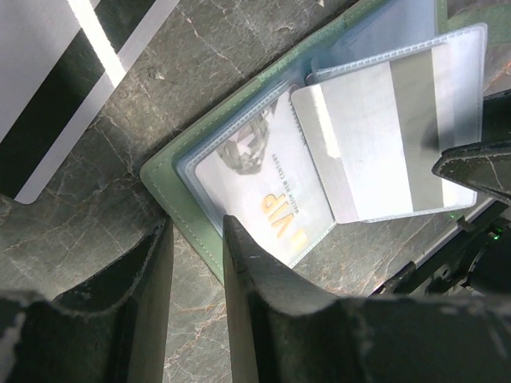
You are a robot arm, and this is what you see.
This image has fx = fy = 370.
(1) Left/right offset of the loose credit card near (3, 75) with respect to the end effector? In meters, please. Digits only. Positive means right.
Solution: -0.053
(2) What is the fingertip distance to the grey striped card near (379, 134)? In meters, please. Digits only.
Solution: 0.082
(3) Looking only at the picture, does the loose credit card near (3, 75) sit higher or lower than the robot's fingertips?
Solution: Higher.
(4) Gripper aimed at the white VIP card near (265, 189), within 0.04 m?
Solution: Yes.
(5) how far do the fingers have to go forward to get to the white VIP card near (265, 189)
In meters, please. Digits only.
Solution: 0.015
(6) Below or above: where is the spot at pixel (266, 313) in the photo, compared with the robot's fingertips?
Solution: Below.
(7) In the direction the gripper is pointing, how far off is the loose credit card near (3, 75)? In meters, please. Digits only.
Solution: 0.007
